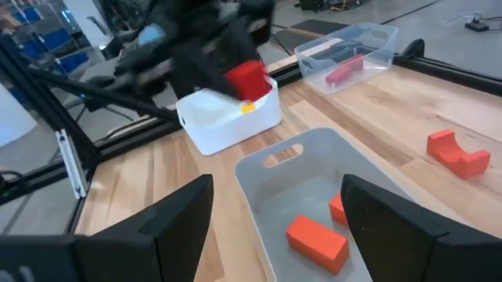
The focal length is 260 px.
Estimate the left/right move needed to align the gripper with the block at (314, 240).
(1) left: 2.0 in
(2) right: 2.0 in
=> 2
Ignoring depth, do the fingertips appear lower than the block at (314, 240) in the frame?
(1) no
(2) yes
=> 1
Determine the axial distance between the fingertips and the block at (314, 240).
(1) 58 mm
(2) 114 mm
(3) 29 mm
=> 2
